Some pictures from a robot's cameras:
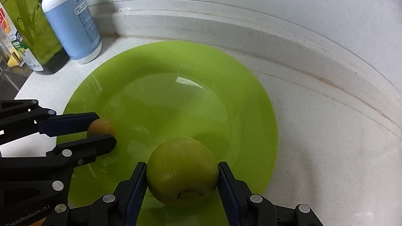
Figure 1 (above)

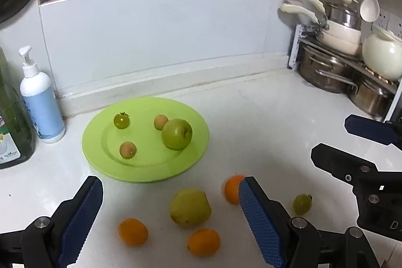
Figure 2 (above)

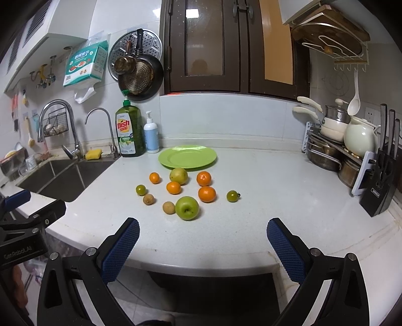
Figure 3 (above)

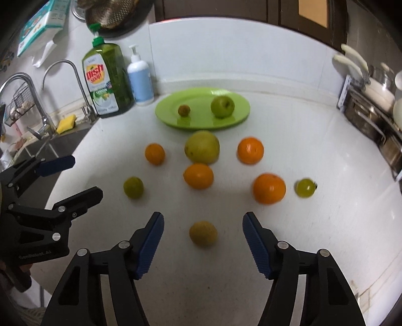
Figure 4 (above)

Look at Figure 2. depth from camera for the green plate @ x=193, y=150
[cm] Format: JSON {"answer_cm": 34.3}
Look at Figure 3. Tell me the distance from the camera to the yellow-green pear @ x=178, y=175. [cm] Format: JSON {"answer_cm": 42.0}
